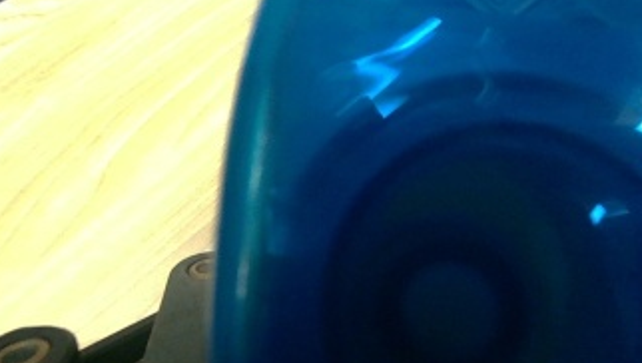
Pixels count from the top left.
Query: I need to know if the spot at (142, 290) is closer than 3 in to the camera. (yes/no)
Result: No.
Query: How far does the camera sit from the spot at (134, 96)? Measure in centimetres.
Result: About 23.4 cm.
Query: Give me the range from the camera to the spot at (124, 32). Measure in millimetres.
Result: About 248 mm.
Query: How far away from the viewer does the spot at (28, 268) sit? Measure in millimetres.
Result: About 209 mm.
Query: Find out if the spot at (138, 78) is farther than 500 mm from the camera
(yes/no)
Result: No.
